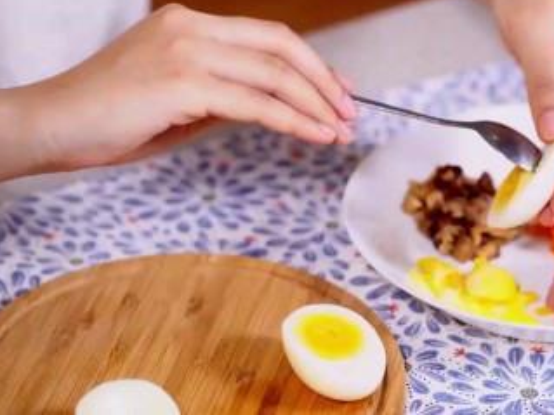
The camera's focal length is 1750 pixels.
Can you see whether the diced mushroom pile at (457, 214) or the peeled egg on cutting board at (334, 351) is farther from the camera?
It's the diced mushroom pile.
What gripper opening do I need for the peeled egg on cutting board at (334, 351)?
The peeled egg on cutting board at (334, 351): about 1.6 in.
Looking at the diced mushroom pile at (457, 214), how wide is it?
About 2.4 in.
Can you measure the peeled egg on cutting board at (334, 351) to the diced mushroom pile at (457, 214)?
6.1 in or so.
